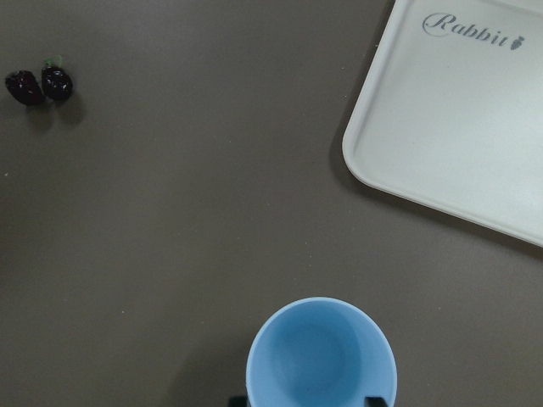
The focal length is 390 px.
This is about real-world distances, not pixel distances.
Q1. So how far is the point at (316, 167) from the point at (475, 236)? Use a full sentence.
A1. The point at (316, 167) and the point at (475, 236) sit about 0.132 metres from each other.

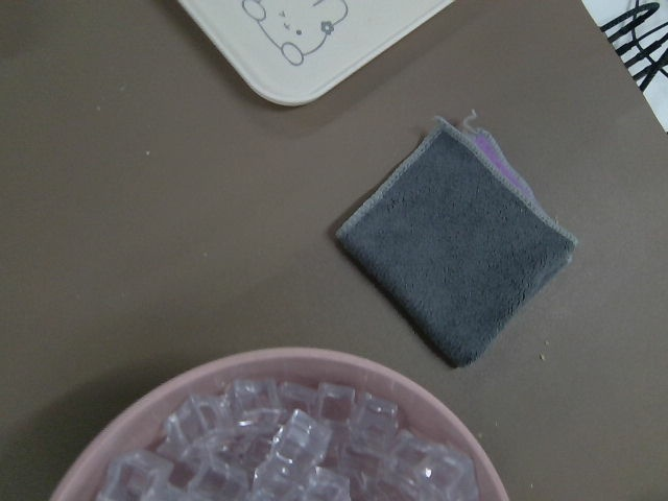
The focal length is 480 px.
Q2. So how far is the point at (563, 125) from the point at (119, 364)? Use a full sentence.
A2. The point at (563, 125) and the point at (119, 364) sit about 0.347 metres from each other.

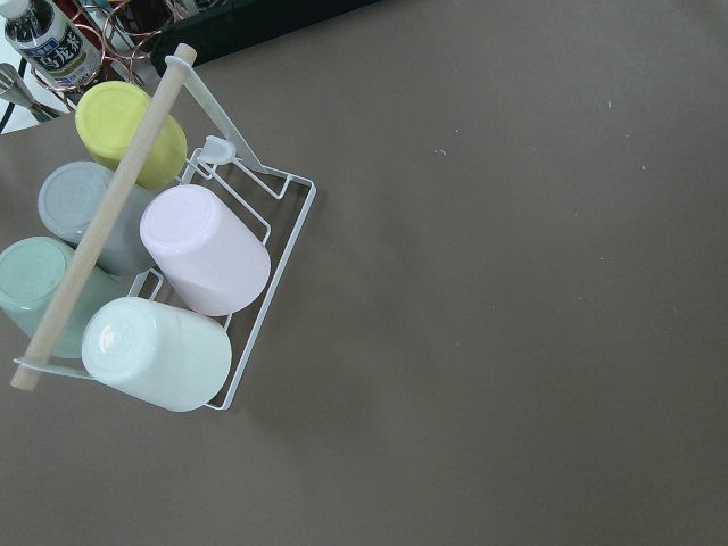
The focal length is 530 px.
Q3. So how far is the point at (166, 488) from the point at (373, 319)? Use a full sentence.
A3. The point at (166, 488) and the point at (373, 319) sit about 0.234 metres from each other.

